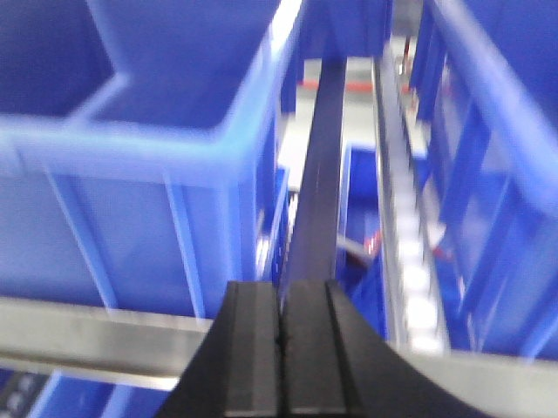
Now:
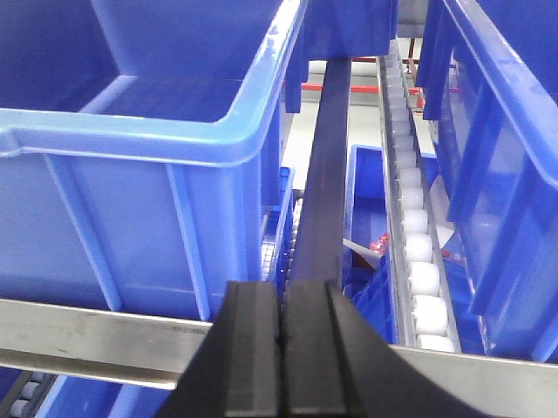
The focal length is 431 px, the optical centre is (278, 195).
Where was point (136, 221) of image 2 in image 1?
[134, 228]
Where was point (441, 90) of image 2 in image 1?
[434, 94]
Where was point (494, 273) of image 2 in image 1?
[483, 277]
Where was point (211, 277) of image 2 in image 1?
[207, 281]
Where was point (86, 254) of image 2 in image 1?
[85, 259]
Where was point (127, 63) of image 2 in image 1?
[123, 63]
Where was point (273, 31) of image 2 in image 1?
[269, 37]
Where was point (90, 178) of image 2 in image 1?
[88, 187]
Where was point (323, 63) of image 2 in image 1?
[319, 60]
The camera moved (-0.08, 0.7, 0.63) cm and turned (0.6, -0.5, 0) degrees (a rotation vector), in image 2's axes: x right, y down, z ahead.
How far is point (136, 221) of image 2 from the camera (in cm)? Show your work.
Match in image 1: (134, 228)
Lens distortion: small
Without the rotation = (134, 228) rotated by (-0.6, 0.5, 0) degrees = (138, 232)
Disparity in y = 232 − 221 = 11 px
Pixels from centre = 232 − 195 = 37 px
Depth = (focal length × move down − pixels from centre × move ahead) ÷ disparity = (431 × 0.7 − 37 × 0.63) ÷ 11 = (301.7 − 23.31) ÷ 11 = 278.39 ÷ 11 = 25.3 cm
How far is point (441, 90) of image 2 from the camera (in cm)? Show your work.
Match in image 1: (434, 94)
Lens distortion: small
Without the rotation = (434, 94) rotated by (-0.6, 0.5, 0) degrees = (438, 98)
Disparity in y = 98 − 90 = 8 px, too small to triangulate
Depth by eye ≈ 47.6 cm
